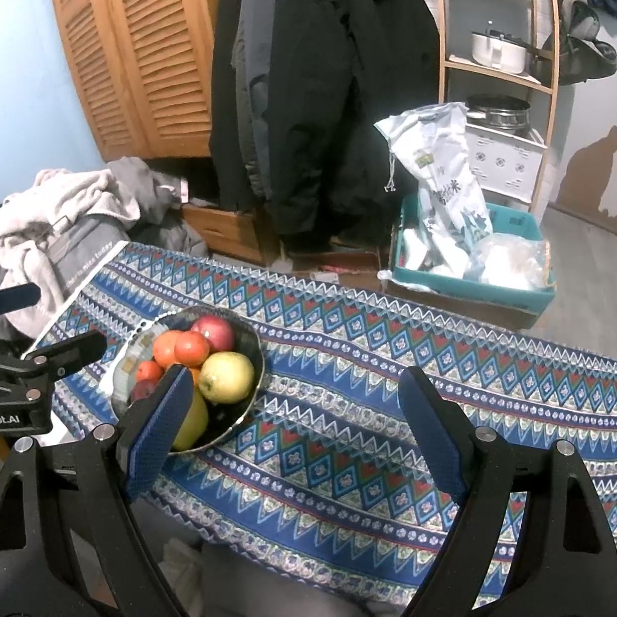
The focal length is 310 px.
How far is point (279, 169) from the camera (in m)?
0.61
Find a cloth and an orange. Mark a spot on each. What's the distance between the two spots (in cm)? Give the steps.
Cloth: at (355, 31), depth ≈ 43.7 cm
Orange: at (190, 350), depth ≈ 36.7 cm
Gap in the image plane ≈ 62.5 cm
Depth gap = 43.7 - 36.7 = 7.0 cm
Total distance = sqrt(gap in the image plane^2 + depth gap^2) = sqrt(62.5^2 + 7.0^2) = 62.9 cm
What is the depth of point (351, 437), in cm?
34.9
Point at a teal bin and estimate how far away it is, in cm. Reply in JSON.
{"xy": [511, 221], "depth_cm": 62.4}
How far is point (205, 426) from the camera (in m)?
0.34
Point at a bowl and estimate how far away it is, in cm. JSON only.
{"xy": [224, 416], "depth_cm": 37.5}
